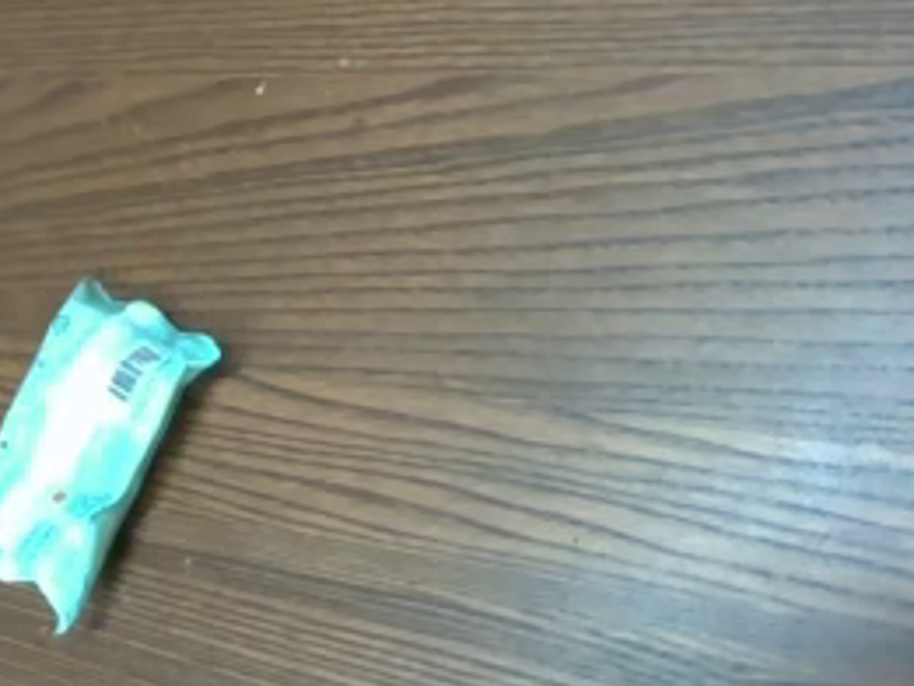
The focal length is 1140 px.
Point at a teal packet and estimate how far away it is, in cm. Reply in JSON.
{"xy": [120, 362], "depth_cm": 44.1}
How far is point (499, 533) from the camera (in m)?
0.397
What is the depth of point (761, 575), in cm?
35.8
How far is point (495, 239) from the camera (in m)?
0.413
